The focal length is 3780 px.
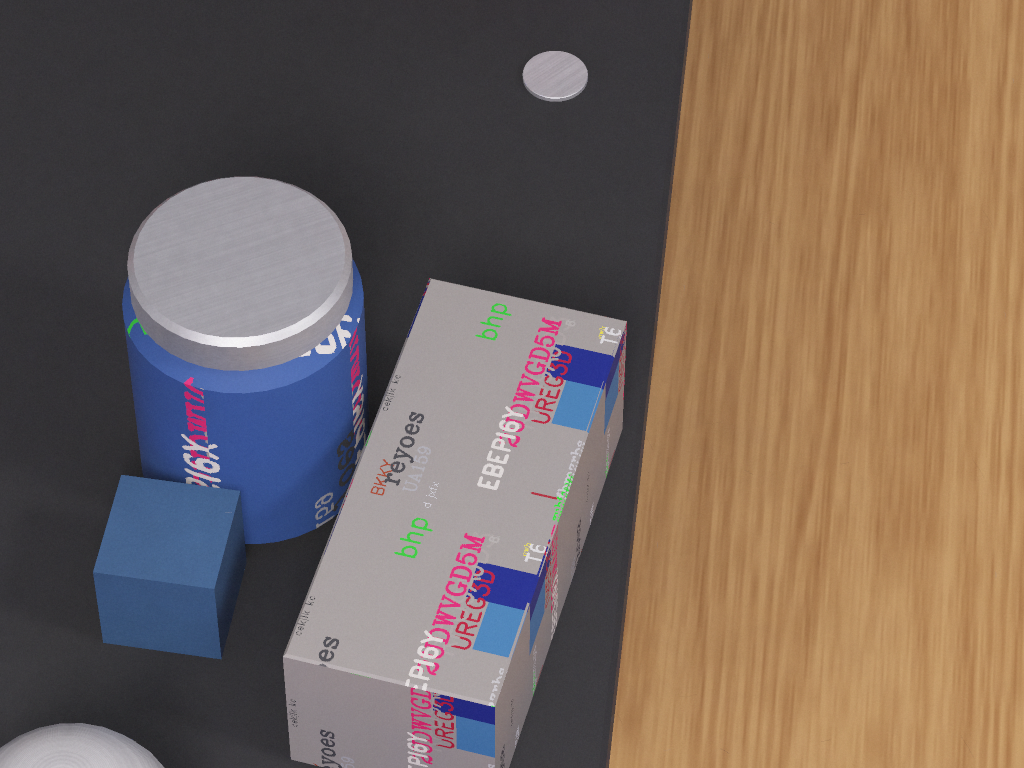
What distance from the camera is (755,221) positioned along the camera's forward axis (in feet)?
7.28

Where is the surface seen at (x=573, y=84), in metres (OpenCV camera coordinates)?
(0.021, -0.103, 1.305)

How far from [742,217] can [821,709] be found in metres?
0.35

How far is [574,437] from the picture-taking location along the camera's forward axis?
114.1cm

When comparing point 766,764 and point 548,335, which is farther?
point 766,764

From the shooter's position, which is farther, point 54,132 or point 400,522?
point 54,132

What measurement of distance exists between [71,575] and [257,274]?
125 millimetres

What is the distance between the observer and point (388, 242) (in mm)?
1263

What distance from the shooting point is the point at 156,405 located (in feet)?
3.74

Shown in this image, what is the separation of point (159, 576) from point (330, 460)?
67 mm

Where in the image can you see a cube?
(170, 566)

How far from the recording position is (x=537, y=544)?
1116mm

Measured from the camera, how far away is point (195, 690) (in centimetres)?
115.1

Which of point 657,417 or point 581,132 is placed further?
point 657,417

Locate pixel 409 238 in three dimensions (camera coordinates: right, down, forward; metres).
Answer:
(-0.034, -0.049, 1.264)

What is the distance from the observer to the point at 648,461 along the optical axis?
2.11 meters

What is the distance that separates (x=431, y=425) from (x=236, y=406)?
0.201 ft

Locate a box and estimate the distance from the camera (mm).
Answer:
(457,536), 1118 mm

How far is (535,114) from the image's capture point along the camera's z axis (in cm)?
129.9
